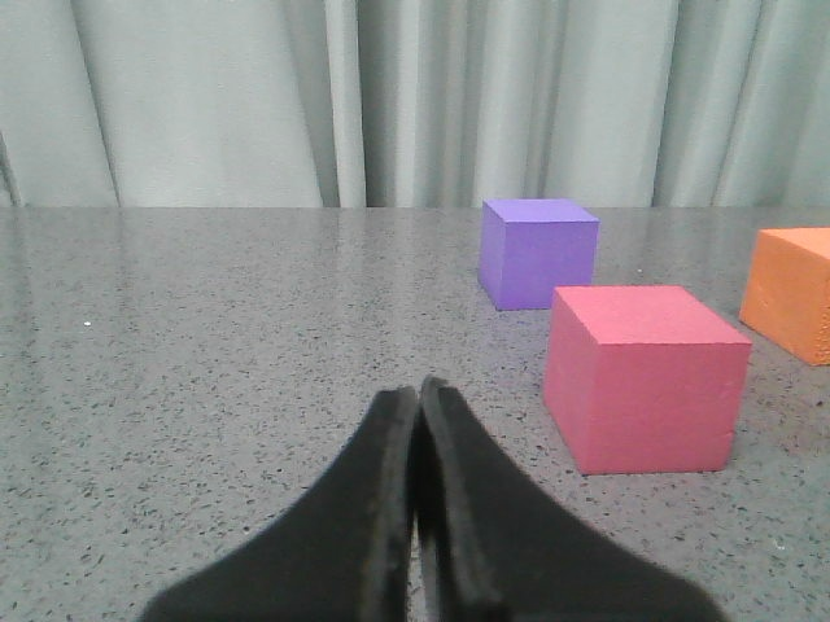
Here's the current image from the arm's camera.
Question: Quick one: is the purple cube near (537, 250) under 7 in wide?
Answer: yes

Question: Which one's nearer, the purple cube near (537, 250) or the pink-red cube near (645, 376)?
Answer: The nearer one is the pink-red cube.

